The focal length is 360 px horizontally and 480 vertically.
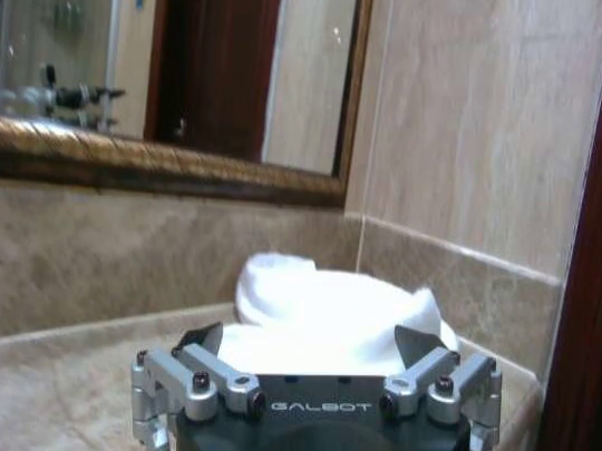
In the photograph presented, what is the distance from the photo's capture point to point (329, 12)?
2.895 feet

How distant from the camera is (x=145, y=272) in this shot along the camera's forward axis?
1.515 feet

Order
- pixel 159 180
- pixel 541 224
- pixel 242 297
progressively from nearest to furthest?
pixel 159 180 → pixel 242 297 → pixel 541 224

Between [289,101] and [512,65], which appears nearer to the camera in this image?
[512,65]

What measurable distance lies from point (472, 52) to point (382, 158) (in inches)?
8.66

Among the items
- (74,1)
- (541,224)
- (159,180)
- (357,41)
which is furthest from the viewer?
(74,1)

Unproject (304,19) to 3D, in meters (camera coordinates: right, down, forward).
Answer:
(0.008, -0.398, 0.928)

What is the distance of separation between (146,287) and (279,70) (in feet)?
2.129

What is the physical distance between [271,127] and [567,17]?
644mm

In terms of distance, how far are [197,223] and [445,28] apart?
0.544m

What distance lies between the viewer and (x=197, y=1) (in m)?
1.406

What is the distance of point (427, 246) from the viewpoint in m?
0.693

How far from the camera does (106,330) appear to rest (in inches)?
16.67

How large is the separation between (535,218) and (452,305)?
0.558 ft

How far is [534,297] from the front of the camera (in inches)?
22.68

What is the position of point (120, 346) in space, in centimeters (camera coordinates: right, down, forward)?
(-20.2, 10.2, 40.1)

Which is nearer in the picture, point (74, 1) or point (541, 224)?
point (541, 224)

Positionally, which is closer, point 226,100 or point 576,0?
point 576,0

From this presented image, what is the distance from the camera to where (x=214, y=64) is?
133.9 centimetres

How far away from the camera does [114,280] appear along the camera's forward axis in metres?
0.436

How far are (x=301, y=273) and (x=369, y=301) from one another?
117mm

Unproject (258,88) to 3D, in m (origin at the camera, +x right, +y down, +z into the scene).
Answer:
(-0.124, -0.291, 1.021)

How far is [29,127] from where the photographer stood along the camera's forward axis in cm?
35.4
